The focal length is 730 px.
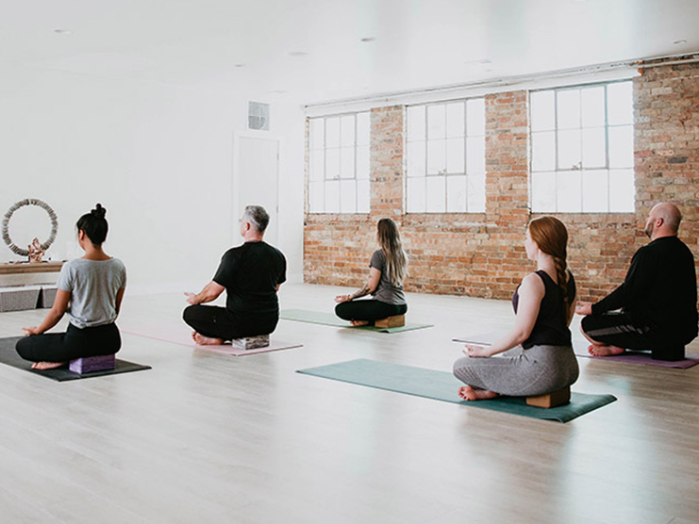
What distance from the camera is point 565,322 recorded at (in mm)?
3560

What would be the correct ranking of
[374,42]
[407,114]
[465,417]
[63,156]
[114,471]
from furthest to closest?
[407,114] > [63,156] > [374,42] > [465,417] > [114,471]

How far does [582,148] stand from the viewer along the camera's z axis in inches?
340

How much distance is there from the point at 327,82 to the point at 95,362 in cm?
599

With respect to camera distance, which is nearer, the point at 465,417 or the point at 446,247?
the point at 465,417

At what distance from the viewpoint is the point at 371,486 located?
2.55 m

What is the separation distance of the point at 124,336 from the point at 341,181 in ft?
19.1

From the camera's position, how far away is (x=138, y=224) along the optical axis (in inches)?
373

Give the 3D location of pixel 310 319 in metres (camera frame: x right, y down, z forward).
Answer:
(-0.38, 0.56, 7.05)

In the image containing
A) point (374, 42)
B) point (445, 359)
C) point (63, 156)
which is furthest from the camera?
point (63, 156)

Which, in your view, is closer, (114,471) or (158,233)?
(114,471)

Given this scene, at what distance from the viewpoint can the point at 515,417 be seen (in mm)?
3498

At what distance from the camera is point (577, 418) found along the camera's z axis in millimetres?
3506

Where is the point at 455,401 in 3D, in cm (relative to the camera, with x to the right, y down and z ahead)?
(55, 73, 381)

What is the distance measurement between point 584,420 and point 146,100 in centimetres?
768

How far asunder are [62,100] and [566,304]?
710cm

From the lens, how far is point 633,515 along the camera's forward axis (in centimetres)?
230

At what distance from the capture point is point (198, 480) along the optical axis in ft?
8.47

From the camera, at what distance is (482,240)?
372 inches

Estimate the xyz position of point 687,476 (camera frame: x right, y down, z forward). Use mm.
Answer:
(1239, 787, 2679)

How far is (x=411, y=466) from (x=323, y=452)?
382 mm

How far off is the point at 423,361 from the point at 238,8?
3.37 m

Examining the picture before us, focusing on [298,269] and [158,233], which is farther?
[298,269]
